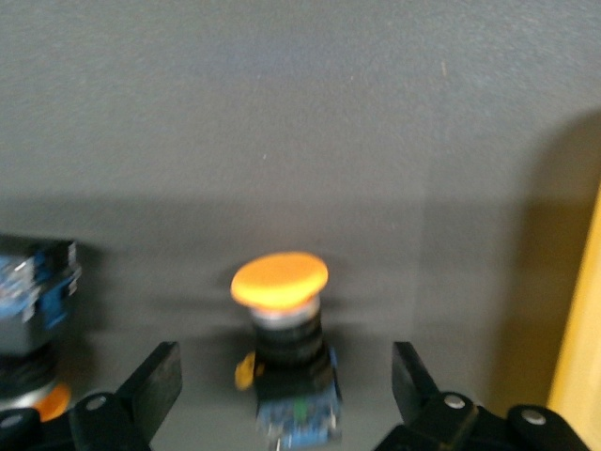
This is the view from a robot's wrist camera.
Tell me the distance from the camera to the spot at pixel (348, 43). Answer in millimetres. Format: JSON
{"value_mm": 145}
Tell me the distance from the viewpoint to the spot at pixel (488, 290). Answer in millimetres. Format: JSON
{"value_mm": 172}
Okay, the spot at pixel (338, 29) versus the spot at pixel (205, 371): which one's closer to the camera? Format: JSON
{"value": "spot at pixel (338, 29)"}
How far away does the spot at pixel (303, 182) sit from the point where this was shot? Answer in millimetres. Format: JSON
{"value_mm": 157}
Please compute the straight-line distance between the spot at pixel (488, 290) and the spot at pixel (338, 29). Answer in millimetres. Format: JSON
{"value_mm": 135}
